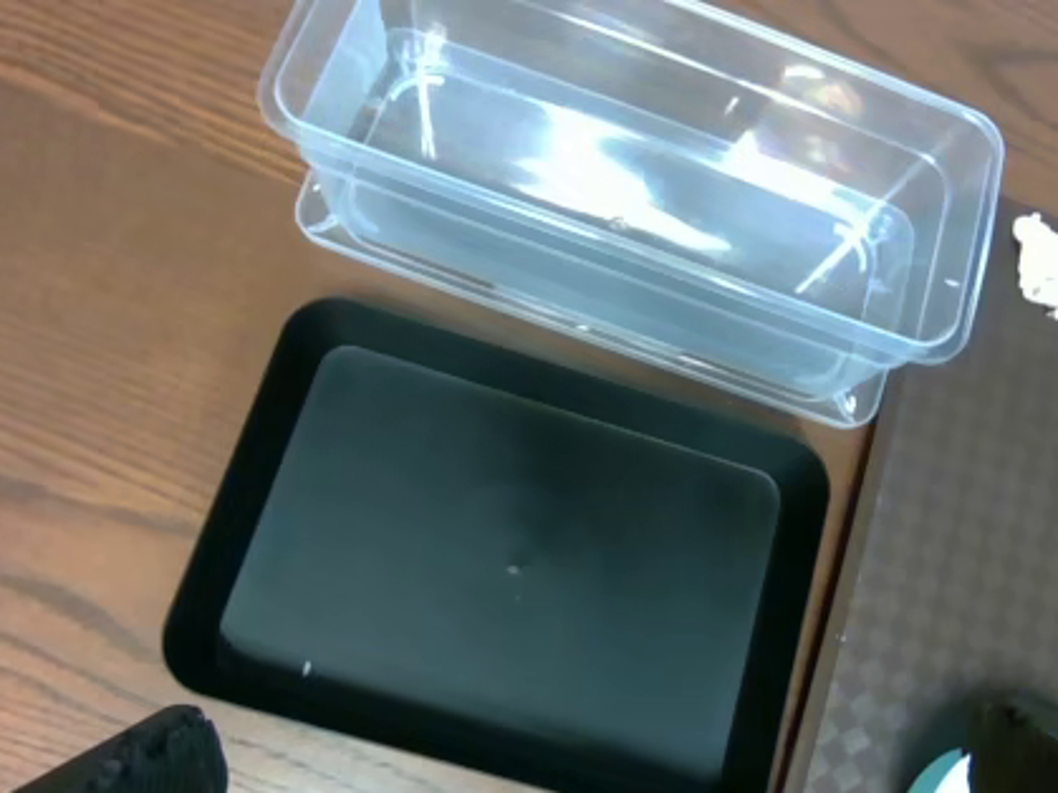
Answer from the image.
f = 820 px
The length of the black tray @ (501, 572) is about 28.3 cm.
The photo places the black tray @ (501, 572) at a depth of 39.9 cm.
To fit around the black tray @ (501, 572), the fingers should spread 19.4 cm.
